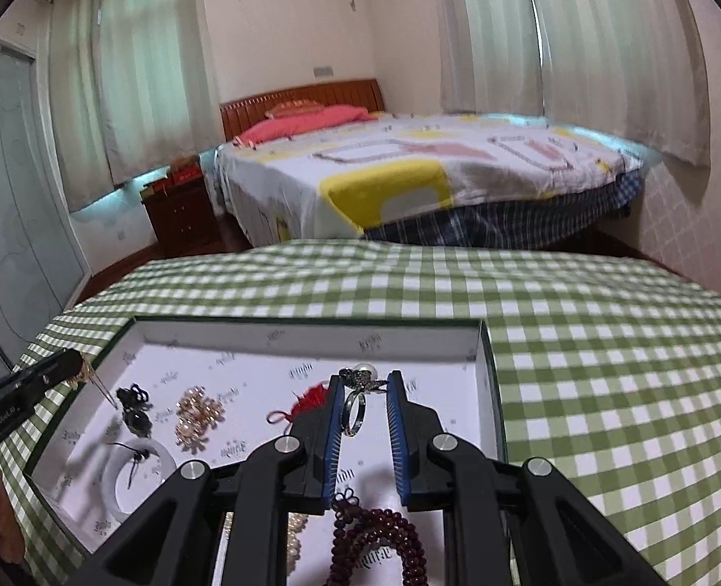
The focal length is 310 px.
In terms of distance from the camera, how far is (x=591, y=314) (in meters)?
0.22

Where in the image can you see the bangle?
(140, 478)

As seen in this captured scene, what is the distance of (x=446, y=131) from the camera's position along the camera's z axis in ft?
3.09

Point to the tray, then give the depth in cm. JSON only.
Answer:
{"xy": [489, 381], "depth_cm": 15.6}

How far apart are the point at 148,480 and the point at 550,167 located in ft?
3.08

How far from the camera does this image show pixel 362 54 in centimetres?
217.9

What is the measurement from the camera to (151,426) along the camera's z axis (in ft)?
0.61

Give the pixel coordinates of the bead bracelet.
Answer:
[374, 559]

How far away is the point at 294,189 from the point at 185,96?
6.785 feet

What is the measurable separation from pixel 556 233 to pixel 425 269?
65.8 cm

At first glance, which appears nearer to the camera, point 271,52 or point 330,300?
point 330,300

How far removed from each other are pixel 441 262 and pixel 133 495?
0.38 metres

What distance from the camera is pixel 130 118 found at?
149.2cm

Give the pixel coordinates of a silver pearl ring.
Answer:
(356, 401)

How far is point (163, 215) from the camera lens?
1.72m

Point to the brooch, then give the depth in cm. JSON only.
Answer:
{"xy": [196, 417], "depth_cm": 18.4}

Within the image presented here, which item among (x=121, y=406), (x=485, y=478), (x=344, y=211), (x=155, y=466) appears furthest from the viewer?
(x=344, y=211)

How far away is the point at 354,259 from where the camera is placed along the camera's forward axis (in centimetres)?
37.8

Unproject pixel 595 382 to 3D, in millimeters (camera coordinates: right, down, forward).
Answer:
(166, 61, 167)

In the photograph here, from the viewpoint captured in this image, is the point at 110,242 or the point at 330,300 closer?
the point at 330,300

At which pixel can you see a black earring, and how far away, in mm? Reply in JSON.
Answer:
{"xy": [136, 409], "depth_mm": 189}

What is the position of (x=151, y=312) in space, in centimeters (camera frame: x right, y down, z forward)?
(-26.6, 2.1, 33.1)

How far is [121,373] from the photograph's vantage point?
0.778 feet
